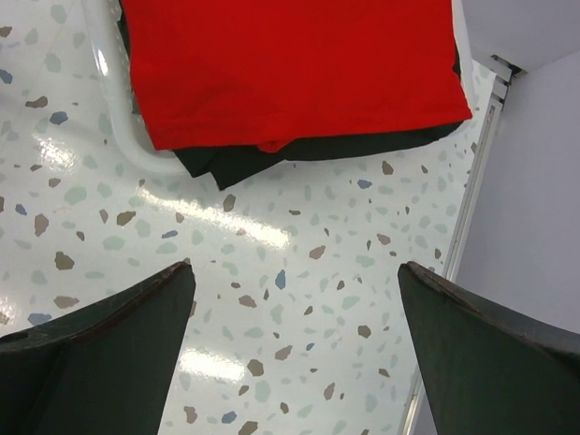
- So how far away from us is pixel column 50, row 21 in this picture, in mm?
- 363 mm
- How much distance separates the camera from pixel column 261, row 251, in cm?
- 41.1 cm
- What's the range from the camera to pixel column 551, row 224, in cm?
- 42.8 cm
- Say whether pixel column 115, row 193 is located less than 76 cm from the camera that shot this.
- yep
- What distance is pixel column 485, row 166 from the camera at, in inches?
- 21.9 in
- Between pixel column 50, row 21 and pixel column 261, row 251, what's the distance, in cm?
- 30.9 cm
